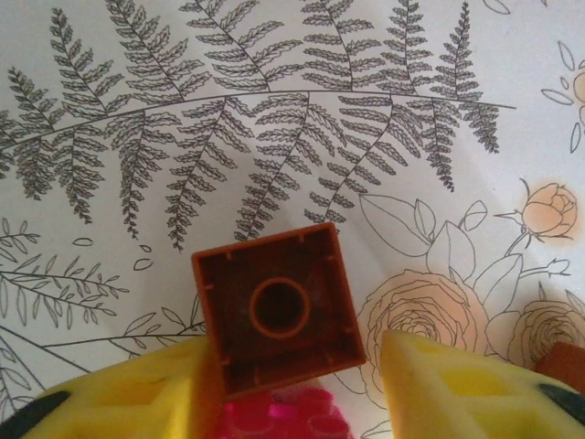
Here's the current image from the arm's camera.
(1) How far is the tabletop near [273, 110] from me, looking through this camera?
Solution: about 104 mm
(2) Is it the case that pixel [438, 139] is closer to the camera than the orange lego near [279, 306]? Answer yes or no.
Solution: no
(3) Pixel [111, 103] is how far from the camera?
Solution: about 100 mm
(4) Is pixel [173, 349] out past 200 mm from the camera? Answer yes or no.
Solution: no
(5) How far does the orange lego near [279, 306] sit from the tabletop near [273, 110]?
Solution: about 56 mm
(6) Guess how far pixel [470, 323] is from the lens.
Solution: about 104 mm
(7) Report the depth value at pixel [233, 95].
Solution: about 103 mm
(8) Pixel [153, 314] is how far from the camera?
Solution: about 95 mm
